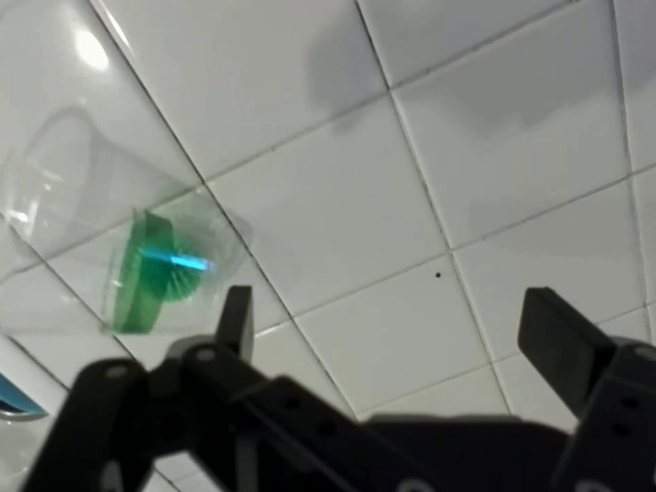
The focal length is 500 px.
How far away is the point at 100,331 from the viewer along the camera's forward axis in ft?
1.058

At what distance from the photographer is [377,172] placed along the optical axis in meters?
0.287

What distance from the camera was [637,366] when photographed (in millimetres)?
115

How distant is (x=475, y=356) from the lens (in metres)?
0.375

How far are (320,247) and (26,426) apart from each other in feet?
1.933

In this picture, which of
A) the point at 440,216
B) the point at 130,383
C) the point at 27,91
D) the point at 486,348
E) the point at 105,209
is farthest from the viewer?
the point at 486,348

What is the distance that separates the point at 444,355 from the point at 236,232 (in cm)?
18.1

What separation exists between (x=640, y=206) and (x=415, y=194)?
143 mm

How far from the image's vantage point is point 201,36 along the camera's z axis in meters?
0.237

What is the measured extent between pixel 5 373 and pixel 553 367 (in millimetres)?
342

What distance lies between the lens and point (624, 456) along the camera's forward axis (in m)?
0.080

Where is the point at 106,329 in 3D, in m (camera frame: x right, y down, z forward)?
(-0.147, 0.055, 0.322)

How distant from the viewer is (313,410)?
90 millimetres

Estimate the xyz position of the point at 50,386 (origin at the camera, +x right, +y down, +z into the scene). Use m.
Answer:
(-0.195, 0.099, 0.340)

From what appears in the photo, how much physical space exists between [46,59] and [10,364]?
209 millimetres

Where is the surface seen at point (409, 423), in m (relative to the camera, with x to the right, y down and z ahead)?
(0.016, 0.034, 0.098)

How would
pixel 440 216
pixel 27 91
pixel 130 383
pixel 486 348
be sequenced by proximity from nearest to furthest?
pixel 130 383 < pixel 27 91 < pixel 440 216 < pixel 486 348

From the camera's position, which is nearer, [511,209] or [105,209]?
[105,209]

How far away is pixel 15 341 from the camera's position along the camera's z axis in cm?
31.9

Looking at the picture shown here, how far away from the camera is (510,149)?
0.951 ft

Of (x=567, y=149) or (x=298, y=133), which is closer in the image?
(x=298, y=133)

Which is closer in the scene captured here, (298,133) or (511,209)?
(298,133)

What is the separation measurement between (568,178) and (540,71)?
70 millimetres
